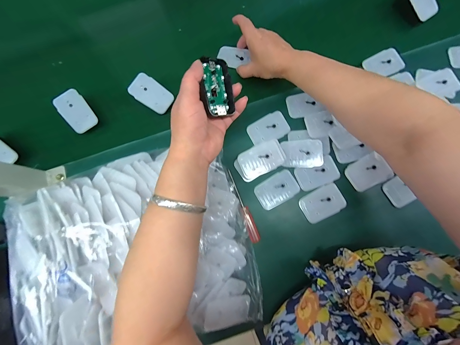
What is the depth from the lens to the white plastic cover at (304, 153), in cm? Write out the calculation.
Edges: (280, 146), (322, 146)
Real span across the line of sight ≈ 7.1 cm
Apparent span = 322 - 280 = 42 px
Focal length ≈ 220 px
Depth = focal length · real span / apparent span = 220 · 7.1 / 42 = 37.2 cm
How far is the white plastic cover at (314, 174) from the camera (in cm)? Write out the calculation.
Edges: (297, 182), (336, 166)
Real span across the line of sight ≈ 7.1 cm
Apparent span = √((336 - 297)² + (182 - 166)²) = 42 px
Depth = focal length · real span / apparent span = 220 · 7.1 / 42 = 37.2 cm
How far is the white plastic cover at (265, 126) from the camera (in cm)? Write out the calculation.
Edges: (250, 139), (285, 119)
Real span across the line of sight ≈ 7.1 cm
Apparent span = √((285 - 250)² + (139 - 119)²) = 40 px
Depth = focal length · real span / apparent span = 220 · 7.1 / 40 = 39.0 cm
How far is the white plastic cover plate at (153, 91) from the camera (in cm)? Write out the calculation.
Edges: (133, 80), (169, 107)
Real span across the line of sight ≈ 7.9 cm
Apparent span = √((169 - 133)² + (107 - 80)²) = 45 px
Depth = focal length · real span / apparent span = 220 · 7.9 / 45 = 38.6 cm
